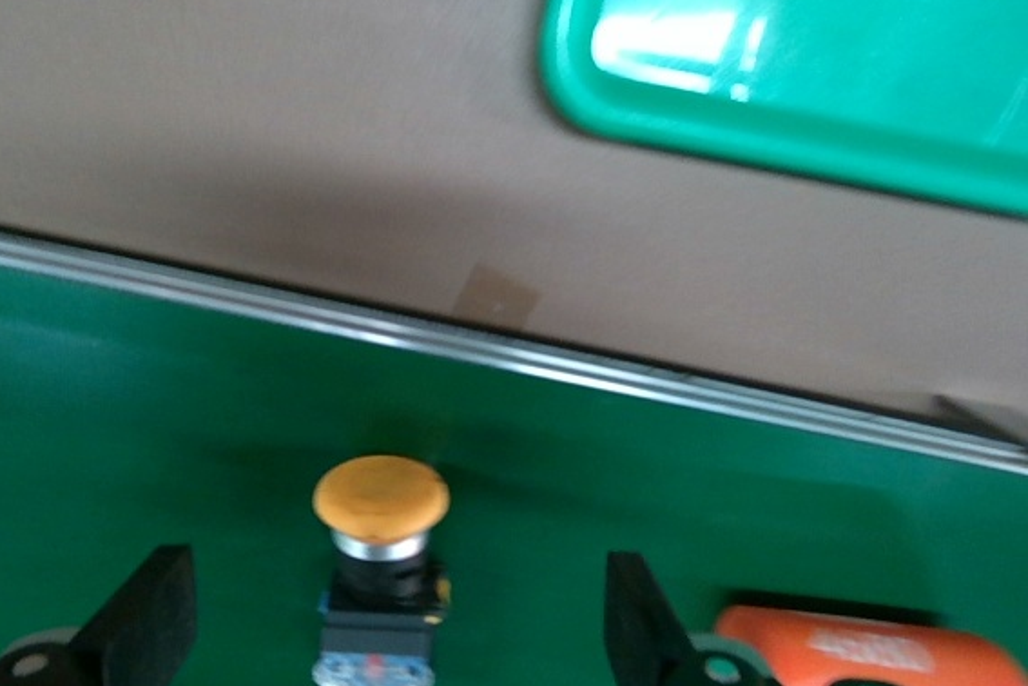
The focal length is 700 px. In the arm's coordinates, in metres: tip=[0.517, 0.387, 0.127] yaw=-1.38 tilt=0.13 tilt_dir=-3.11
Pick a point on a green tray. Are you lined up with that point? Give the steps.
Green tray: pixel (829, 29)
Where the gripper would land: (420, 452)
Error right in the image ≈ 0.148 m
Error up in the image ≈ 0.135 m
Image right, in the arm's axes = (cos(yaw), sin(yaw)) = (cos(-1.38), sin(-1.38)) = (0.190, -0.982)
Image up, in the arm's axes = (-sin(yaw), cos(yaw)) = (0.982, 0.190)
Move = error right × image right + error up × image up = 0.148 × (0.190, -0.982) + 0.135 × (0.982, 0.190) = (0.161, -0.120) m
New position = tip + move = (0.517, 0.387) + (0.161, -0.120) = (0.678, 0.267) m
Distance to move = √(0.161² + (-0.120)²) = 0.201 m
Lined up (within 0.02 m)? 0.201 ≥ 0.02, so no
